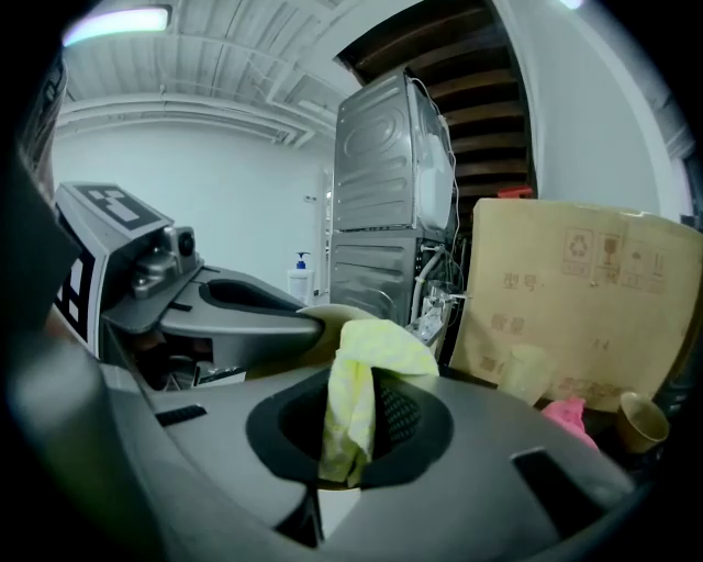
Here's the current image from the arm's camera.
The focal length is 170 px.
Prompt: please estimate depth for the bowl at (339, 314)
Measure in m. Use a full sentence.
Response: The bowl at (339, 314) has a depth from the camera of 0.116 meters.

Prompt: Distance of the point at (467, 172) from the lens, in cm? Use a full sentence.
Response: In this image, the depth of the point at (467, 172) is roughly 129.2 centimeters.

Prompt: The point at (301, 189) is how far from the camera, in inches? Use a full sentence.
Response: From the viewpoint of this photo, the point at (301, 189) is 82.3 inches away.

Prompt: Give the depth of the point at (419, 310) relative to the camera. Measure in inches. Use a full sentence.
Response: Looking through the camera, the point at (419, 310) is about 23.6 inches away.

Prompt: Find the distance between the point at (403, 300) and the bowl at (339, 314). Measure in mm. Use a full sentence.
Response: The actual distance between the point at (403, 300) and the bowl at (339, 314) is close to 553 millimeters.

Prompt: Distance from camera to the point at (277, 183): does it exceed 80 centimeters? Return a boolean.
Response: true

